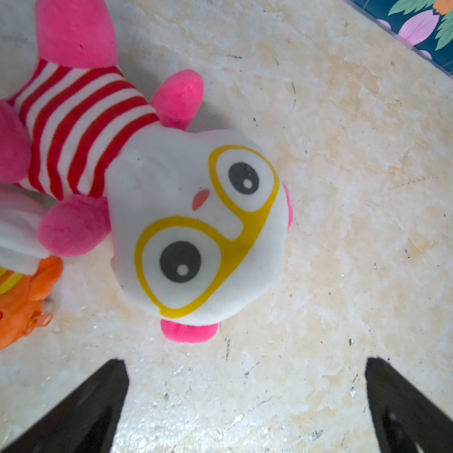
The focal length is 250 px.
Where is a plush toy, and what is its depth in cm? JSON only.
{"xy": [188, 199], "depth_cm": 13.0}
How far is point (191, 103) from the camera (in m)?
0.164
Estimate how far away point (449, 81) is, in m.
0.369
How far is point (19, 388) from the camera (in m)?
0.161
